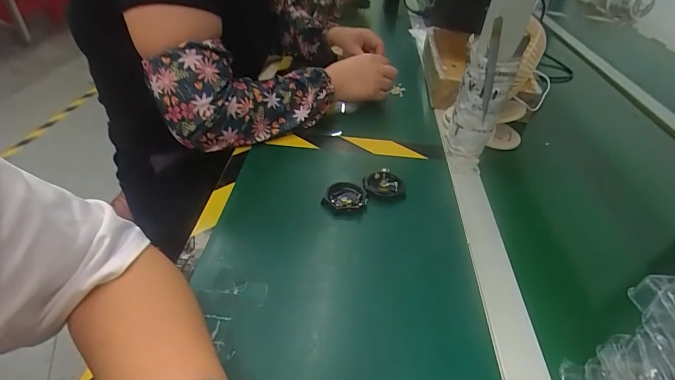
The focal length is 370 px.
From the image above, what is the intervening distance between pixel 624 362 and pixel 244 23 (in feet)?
2.683

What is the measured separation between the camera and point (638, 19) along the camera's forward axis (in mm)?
1481

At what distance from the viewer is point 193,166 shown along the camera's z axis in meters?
0.604

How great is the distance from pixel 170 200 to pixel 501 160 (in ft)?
1.907

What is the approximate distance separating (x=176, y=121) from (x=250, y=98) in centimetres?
9.9

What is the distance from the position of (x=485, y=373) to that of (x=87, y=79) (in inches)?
90.75

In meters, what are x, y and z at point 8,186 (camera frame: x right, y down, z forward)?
(-0.197, -0.002, 0.227)

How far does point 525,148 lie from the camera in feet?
1.957

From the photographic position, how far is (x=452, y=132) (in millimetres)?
508

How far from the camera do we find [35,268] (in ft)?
0.753

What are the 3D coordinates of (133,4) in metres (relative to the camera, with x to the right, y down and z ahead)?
(-0.237, -0.216, 0.441)

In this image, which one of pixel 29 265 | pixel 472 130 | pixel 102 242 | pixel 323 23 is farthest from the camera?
pixel 323 23

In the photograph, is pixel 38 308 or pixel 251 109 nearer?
pixel 38 308

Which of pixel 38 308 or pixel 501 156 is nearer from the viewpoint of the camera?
pixel 38 308

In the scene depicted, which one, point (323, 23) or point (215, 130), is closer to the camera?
point (215, 130)

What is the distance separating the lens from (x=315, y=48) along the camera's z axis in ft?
2.446

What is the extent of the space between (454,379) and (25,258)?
0.507 metres

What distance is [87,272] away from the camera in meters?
0.255

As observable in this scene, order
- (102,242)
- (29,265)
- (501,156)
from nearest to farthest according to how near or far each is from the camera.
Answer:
(29,265)
(102,242)
(501,156)

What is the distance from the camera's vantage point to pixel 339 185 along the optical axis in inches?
18.36

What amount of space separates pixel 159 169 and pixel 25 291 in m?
0.455

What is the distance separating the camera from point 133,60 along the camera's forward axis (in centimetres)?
50.0

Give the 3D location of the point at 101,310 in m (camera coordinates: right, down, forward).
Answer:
(-0.159, 0.081, 0.251)
